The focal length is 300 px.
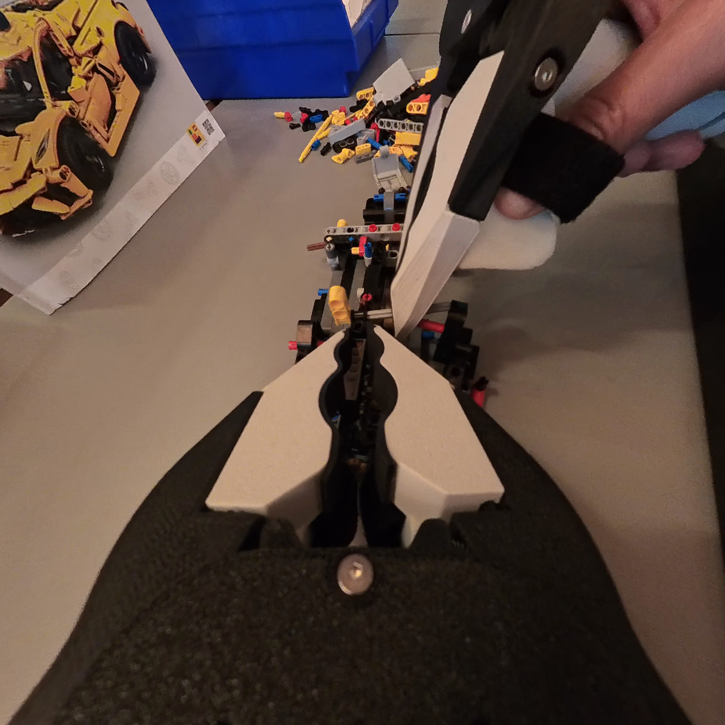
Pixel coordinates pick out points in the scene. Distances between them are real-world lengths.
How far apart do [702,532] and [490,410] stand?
98 millimetres

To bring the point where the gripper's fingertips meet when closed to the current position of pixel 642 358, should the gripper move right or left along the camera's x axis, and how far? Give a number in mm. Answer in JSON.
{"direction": "right", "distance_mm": 158}

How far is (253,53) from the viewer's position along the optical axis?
350mm

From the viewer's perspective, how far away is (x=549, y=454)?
0.154 meters

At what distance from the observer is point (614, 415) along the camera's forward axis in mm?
159

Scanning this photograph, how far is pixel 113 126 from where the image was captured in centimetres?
26.0

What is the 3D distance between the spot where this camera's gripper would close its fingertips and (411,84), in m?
0.294

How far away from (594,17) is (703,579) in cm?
19.7

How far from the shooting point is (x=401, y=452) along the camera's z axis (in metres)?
0.075

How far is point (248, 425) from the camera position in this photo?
0.272 feet

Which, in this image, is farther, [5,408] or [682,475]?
[5,408]

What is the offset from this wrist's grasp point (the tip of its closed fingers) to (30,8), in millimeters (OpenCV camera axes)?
(-225, -226, 54)

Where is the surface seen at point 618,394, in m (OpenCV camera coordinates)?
(0.138, 0.017, 0.164)

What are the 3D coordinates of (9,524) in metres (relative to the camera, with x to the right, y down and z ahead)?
(-0.199, 0.091, 0.171)

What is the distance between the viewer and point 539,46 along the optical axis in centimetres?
7.2

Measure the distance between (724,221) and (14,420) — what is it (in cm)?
47.4

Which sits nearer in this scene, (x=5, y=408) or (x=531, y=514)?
(x=531, y=514)

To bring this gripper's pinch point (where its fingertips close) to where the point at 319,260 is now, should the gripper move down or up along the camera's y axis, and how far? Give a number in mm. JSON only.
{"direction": "up", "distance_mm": 67}

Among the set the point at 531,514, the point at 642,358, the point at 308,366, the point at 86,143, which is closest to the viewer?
the point at 531,514

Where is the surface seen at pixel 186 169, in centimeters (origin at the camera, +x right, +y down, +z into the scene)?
(-18.7, -20.5, 32.3)

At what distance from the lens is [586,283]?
20.0 centimetres

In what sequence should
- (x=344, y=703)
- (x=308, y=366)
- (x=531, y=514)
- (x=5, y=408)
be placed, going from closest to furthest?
(x=344, y=703) → (x=531, y=514) → (x=308, y=366) → (x=5, y=408)

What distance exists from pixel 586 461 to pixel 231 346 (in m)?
0.220

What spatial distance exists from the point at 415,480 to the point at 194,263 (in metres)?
0.268

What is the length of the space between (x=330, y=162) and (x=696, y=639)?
0.395 m

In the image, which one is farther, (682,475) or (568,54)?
(682,475)

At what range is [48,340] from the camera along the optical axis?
9.30 inches
